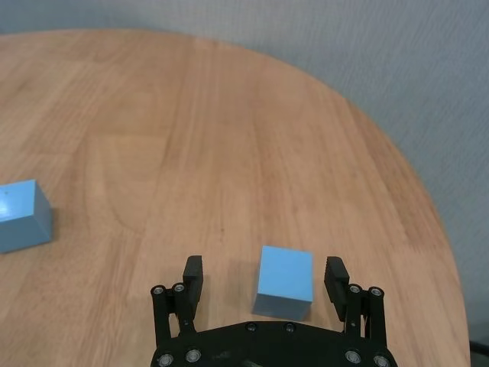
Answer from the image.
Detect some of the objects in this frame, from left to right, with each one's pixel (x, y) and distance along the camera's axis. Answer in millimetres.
1. blue cube: [25, 212]; 179 mm
2. blue cube: [285, 287]; 162 mm

